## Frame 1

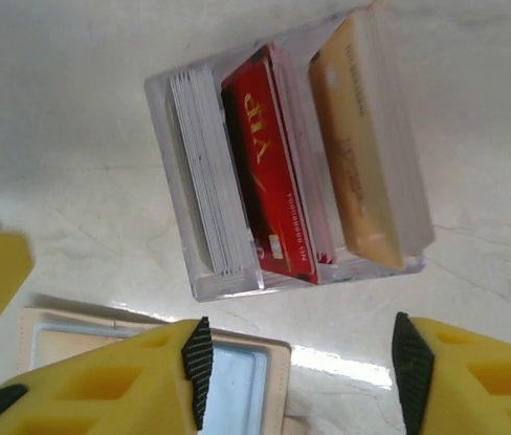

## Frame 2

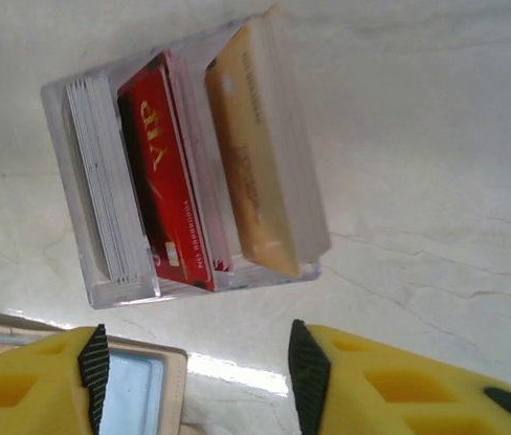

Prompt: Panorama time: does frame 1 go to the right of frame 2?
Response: No.

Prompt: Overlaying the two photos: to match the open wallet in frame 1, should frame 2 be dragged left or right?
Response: Right.

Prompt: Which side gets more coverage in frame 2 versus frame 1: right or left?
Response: Right.

